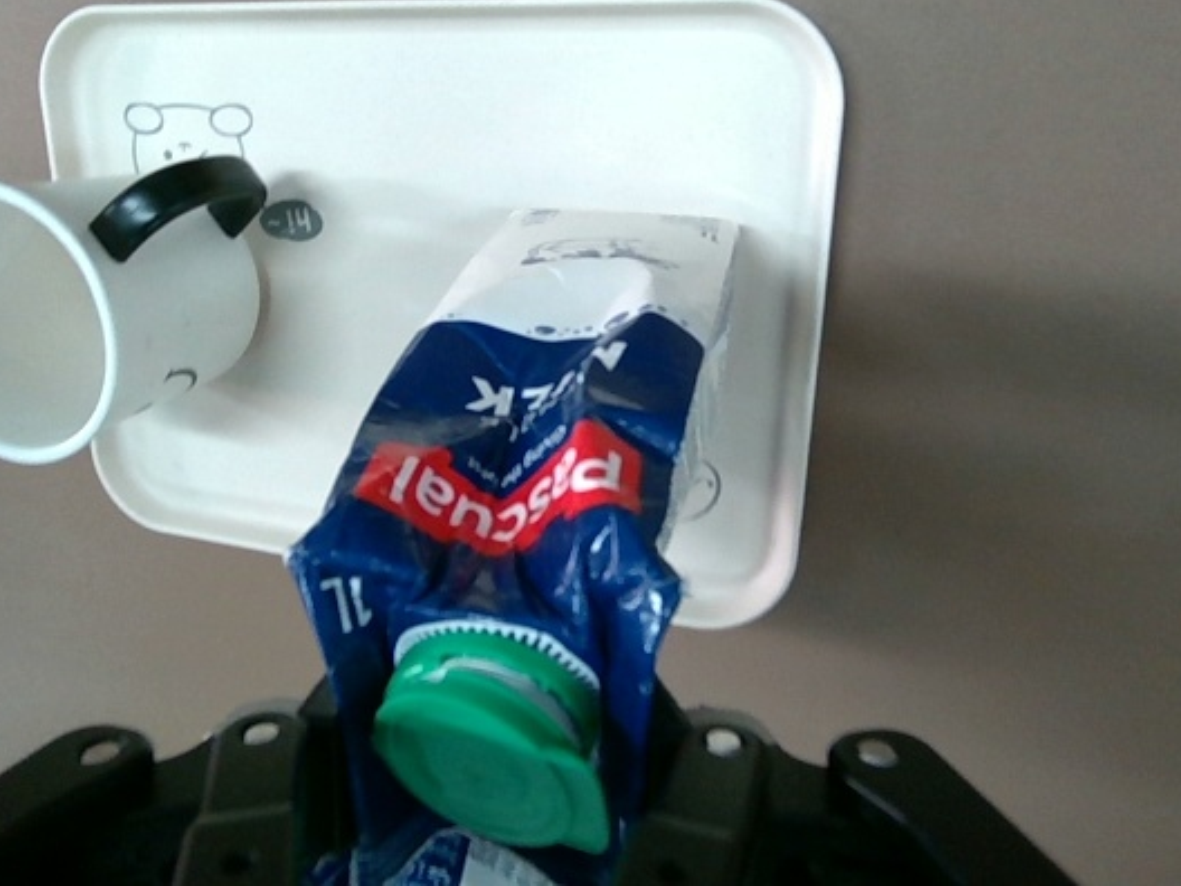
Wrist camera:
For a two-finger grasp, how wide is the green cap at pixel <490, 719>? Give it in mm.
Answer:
30 millimetres.
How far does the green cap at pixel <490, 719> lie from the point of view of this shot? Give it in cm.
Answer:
10.6 centimetres.
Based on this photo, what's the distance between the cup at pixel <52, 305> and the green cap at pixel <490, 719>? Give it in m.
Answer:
0.314 metres.
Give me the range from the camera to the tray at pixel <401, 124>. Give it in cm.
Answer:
31.7 centimetres.
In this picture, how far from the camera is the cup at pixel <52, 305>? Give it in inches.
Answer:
13.5 inches.
